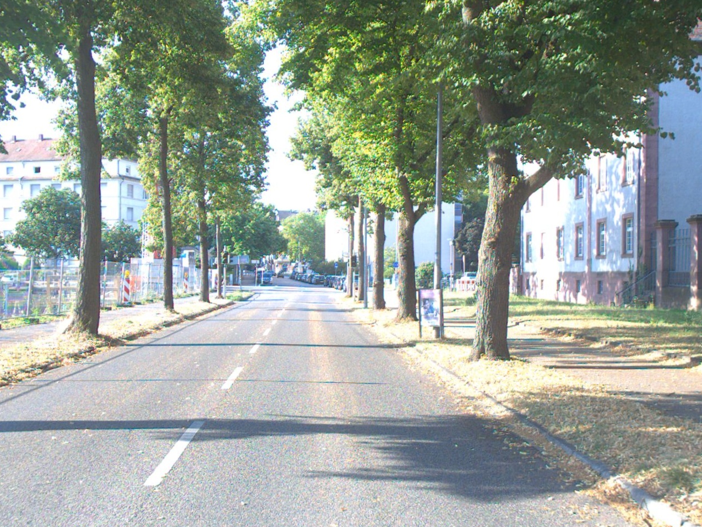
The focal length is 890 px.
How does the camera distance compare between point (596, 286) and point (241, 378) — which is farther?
point (596, 286)

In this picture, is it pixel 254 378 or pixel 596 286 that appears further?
pixel 596 286

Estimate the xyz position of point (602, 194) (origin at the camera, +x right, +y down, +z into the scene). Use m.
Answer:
(13.13, -3.42, 46.79)

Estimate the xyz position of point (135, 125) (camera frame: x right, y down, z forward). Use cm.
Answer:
(-768, -470, 3161)

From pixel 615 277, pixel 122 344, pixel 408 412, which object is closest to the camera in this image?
pixel 408 412

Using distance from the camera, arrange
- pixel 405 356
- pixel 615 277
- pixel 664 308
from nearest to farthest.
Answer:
1. pixel 405 356
2. pixel 664 308
3. pixel 615 277

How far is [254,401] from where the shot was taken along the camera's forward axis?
37.8 feet

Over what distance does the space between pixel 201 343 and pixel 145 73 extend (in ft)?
23.5

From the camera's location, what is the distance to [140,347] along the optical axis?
2159 cm

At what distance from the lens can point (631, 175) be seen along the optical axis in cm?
4302

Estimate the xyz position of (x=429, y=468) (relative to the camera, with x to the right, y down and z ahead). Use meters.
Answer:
(0.66, 1.63, 7.45)

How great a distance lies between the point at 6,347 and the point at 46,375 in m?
4.97

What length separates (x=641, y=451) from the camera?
7433mm

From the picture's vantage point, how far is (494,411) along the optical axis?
421 inches

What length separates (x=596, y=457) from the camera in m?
7.54

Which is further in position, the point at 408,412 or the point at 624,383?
the point at 624,383

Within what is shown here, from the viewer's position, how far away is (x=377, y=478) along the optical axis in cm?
704

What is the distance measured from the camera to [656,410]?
10.2 m

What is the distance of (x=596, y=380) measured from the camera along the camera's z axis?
525 inches

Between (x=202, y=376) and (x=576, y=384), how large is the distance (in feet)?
19.6

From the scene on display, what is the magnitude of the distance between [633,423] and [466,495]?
327 cm

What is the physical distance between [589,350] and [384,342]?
231 inches

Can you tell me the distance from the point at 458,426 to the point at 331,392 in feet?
10.6
